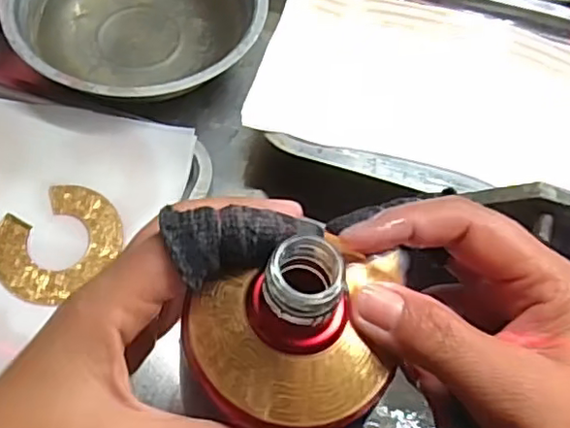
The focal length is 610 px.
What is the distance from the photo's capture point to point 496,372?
0.205 m

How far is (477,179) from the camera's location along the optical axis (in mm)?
426

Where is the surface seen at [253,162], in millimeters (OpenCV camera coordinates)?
(-25, -40, 464)

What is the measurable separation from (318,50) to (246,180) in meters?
0.110

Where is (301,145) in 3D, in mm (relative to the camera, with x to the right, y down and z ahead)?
(10, -46, 403)

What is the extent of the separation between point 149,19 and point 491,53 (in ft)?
0.915

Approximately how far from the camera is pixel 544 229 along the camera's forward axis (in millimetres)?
322

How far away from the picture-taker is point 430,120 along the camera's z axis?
0.451 m

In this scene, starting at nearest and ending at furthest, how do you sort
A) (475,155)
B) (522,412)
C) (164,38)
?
(522,412)
(475,155)
(164,38)

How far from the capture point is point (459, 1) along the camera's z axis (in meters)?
0.497

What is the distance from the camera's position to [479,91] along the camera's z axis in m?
0.463

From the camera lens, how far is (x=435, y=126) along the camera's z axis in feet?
1.468

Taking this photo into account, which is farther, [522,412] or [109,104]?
[109,104]

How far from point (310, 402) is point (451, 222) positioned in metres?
0.079

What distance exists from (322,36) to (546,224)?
22.0 cm

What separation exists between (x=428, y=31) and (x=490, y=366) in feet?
1.116

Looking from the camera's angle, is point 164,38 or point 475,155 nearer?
point 475,155

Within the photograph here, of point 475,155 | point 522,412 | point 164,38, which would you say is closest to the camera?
point 522,412

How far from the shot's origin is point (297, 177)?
1.529ft

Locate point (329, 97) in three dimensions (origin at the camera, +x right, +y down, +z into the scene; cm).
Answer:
(3.1, -8.5, 44.1)

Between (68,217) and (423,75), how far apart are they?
11.01 inches

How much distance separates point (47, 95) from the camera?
45.9 centimetres
